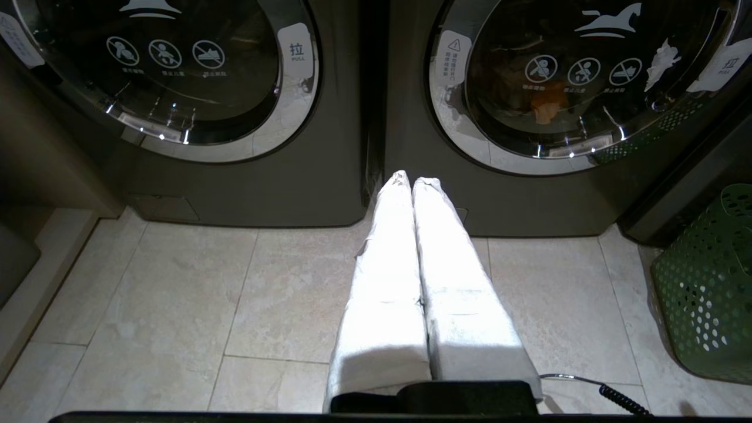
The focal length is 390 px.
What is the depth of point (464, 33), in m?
0.60
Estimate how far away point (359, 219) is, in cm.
110.5
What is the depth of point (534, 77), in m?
0.67
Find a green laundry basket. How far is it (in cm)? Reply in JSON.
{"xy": [701, 271], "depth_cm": 84.5}
